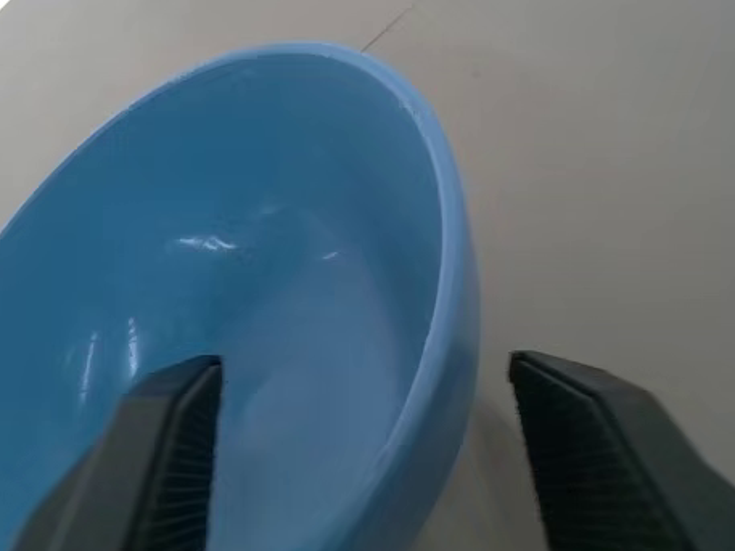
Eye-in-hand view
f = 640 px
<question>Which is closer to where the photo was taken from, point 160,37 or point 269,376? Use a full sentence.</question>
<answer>Between point 160,37 and point 269,376, the one that comes first in depth is point 269,376.</answer>
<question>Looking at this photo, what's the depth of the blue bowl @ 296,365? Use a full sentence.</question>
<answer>Seen from the camera, the blue bowl @ 296,365 lies at a depth of 159 mm.</answer>
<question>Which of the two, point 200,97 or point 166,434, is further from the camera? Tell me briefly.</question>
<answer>For point 200,97 versus point 166,434, the deeper object is point 200,97.</answer>
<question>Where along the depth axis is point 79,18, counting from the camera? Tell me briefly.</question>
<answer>The picture puts point 79,18 at a depth of 426 mm.</answer>
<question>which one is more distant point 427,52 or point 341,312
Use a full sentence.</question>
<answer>Ranking point 427,52 and point 341,312 by depth, the farther comes out as point 427,52.</answer>
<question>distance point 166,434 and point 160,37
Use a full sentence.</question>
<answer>Measured in 3D, the distance from point 166,434 to point 160,37 is 315 mm.</answer>
